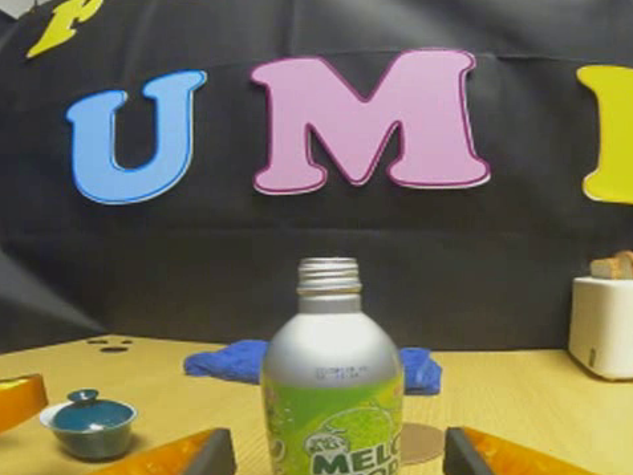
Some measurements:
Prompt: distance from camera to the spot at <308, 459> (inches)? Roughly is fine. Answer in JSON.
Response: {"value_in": 7}

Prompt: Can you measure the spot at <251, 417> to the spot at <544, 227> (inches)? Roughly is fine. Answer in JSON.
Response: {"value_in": 21}

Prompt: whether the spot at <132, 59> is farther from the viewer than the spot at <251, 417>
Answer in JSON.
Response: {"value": true}

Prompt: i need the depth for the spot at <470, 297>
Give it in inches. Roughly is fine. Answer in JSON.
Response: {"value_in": 26}

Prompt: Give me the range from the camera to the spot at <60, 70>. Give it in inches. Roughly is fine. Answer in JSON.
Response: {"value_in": 31}

